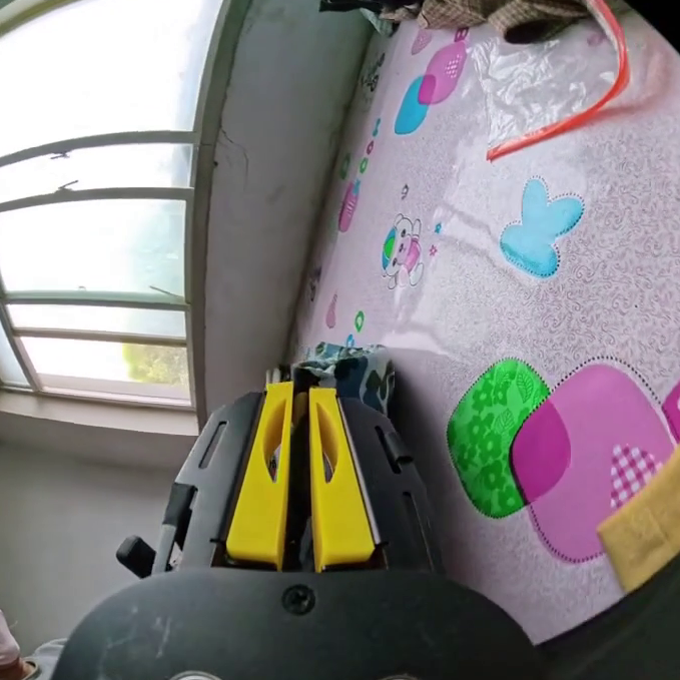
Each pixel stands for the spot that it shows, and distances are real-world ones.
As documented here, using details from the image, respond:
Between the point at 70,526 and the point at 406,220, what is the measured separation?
9.208ft

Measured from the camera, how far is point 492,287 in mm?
281

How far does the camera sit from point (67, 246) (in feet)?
3.210

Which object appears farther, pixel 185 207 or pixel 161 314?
pixel 161 314

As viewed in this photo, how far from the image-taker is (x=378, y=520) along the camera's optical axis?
6.1 centimetres

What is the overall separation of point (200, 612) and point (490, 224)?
1.210 ft

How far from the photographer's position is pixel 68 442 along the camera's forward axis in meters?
1.467

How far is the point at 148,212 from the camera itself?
1.043 meters

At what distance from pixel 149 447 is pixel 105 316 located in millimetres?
1069

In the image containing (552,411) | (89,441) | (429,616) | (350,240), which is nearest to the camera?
(429,616)

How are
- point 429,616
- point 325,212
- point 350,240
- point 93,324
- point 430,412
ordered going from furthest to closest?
1. point 93,324
2. point 325,212
3. point 350,240
4. point 430,412
5. point 429,616

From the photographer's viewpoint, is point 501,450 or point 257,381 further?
point 257,381

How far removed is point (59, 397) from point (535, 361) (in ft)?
8.826

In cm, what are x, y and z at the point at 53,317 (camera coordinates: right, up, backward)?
(-173.2, 21.4, -114.3)

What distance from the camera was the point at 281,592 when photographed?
0.122 feet

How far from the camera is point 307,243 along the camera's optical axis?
3.659ft

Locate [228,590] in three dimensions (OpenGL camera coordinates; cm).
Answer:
(-1.9, -4.6, -3.5)

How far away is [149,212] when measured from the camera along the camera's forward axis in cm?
104.4

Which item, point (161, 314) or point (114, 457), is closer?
point (161, 314)

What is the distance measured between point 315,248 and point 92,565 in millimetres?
2621

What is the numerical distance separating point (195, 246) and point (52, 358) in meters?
1.655

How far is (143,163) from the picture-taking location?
90.5cm

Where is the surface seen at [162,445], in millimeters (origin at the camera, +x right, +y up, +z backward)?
(-1322, -763, -1717)
